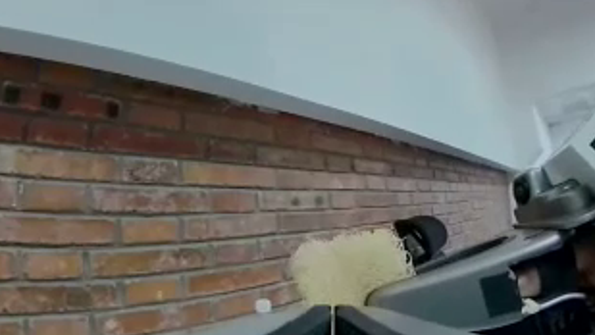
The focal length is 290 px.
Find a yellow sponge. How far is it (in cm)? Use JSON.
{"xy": [343, 268], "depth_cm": 15.8}
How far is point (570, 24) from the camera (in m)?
2.371
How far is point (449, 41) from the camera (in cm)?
157.7
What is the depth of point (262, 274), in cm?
66.3
